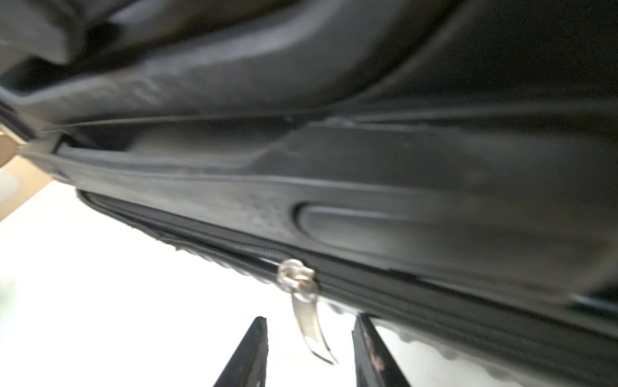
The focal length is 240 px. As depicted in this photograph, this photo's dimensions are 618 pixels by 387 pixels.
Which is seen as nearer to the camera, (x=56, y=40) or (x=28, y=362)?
(x=56, y=40)

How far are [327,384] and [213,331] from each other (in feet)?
0.33

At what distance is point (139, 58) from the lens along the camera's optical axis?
0.05 meters

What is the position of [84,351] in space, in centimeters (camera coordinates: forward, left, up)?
(22.0, 21.2, -13.8)

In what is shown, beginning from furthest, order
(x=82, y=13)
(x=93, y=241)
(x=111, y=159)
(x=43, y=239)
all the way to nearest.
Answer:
1. (x=43, y=239)
2. (x=93, y=241)
3. (x=111, y=159)
4. (x=82, y=13)

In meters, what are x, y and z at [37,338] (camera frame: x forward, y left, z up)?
(0.246, 0.287, -0.143)

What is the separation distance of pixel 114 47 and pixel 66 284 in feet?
1.19

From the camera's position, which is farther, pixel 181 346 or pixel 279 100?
pixel 181 346

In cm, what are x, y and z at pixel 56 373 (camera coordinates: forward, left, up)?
(21.5, 23.3, -15.4)

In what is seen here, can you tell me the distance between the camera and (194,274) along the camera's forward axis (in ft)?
0.77

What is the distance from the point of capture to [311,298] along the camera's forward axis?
83 mm

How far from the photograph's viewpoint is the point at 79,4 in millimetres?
46

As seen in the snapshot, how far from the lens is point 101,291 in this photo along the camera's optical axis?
0.849ft

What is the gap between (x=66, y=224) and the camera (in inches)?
14.37

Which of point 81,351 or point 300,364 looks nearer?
point 300,364

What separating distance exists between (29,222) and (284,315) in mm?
520

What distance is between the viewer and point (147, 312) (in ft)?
0.74

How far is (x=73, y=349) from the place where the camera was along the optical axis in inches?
8.87

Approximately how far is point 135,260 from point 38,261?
19.2 cm

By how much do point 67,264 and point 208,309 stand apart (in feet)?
0.81

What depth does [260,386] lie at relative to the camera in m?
0.09

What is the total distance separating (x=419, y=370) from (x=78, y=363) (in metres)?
0.29

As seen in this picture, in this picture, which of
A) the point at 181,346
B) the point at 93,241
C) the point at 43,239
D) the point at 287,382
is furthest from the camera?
the point at 43,239
